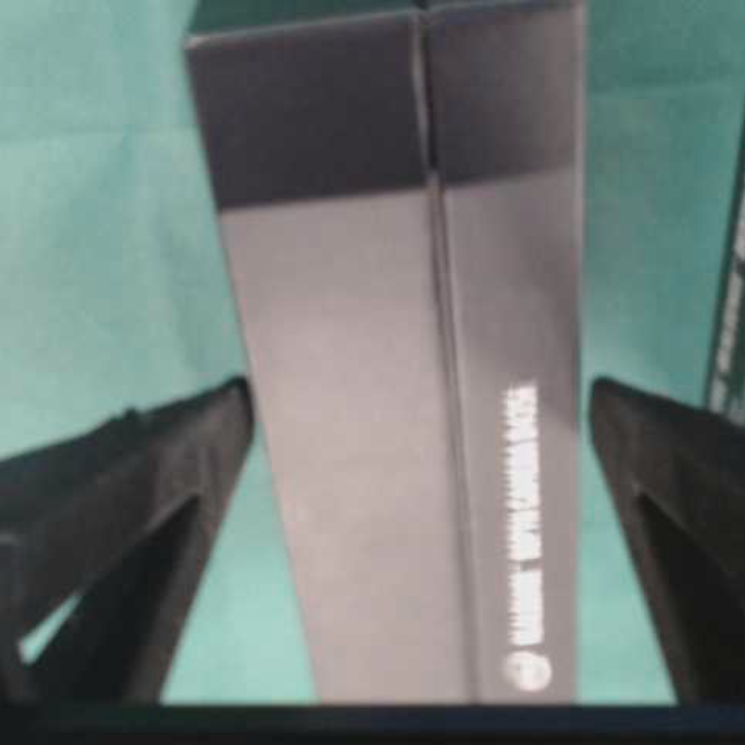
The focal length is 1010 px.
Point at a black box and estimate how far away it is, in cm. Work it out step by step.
Location: (404, 356)
Edge pixels: (247, 352), (579, 352)
Size in pixels = 579 − 247 = 332 px
True size ≈ 5.2 cm
Depth = focal length × true size ÷ size in pixels = 1010 × 5.2 ÷ 332 = 15.8 cm
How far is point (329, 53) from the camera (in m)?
0.130
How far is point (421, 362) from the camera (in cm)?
15.7
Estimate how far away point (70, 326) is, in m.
0.252
